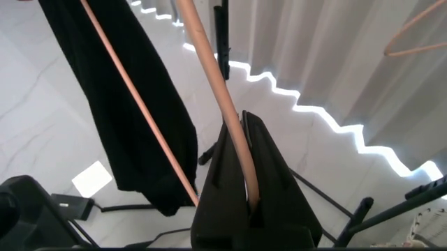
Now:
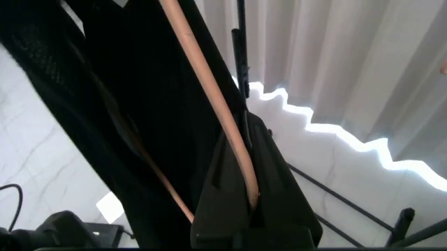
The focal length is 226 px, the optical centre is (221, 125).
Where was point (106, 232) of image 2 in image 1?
[75, 204]
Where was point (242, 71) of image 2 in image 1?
[223, 52]
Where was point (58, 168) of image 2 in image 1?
[28, 138]
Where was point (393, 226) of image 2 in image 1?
[353, 213]
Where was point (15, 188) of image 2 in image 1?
out of view
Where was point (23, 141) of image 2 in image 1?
out of view
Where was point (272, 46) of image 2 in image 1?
[259, 31]
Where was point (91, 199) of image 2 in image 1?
[62, 171]
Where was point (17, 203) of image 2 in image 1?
out of view
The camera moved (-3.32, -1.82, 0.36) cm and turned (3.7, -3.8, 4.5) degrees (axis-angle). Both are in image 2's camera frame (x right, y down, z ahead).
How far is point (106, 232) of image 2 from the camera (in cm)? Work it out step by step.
Same point in image 1: (75, 204)
Lens distortion: small
With the camera's turn undone = (75, 204) rotated by (-3.7, 3.8, -4.5) degrees = (99, 228)
Parallax in x = 99 − 106 = -7 px, too small to triangulate
Estimated depth ≈ 106.2 cm
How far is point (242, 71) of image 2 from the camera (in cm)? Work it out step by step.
Same point in image 1: (223, 52)
Lens distortion: small
With the camera's turn undone = (223, 52) rotated by (-3.7, 3.8, -4.5) degrees = (233, 67)
Parallax in x = 233 − 242 = -9 px, too small to triangulate
Estimated depth ≈ 78.4 cm
